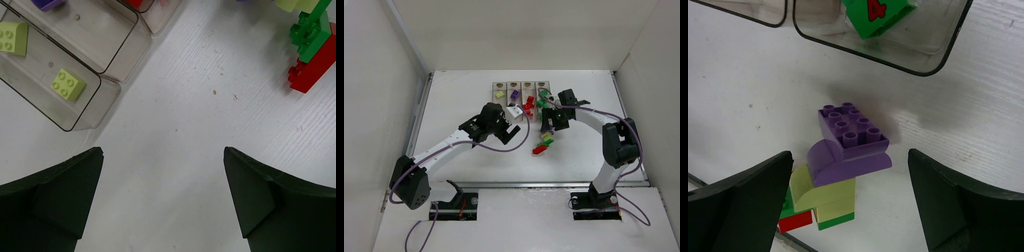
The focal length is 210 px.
(1) What's the additional depth of pixel (704, 127) compared with the purple brick at (853, 128)? In inches, please.
Solution: around 5.9 inches
(2) Work out how far the purple brick at (853, 128) is from pixel (704, 127). In inches, please.
Solution: around 10.3 inches
(3) Compute the depth of pixel (768, 199) in camera coordinates. In inches, please.
Solution: around 4.3 inches
(4) How much further from the lens than pixel (854, 180) is pixel (712, 58)? In inches, please.
Solution: around 2.6 inches
(5) what depth is pixel (822, 113) at
In inches, please.
Solution: around 6.6 inches
(6) Pixel (731, 113): less than 7.4 inches from camera? Yes or no?
Solution: no
(7) If I'm looking through this camera, how far away is pixel (741, 26)? In inches, please.
Solution: around 7.5 inches
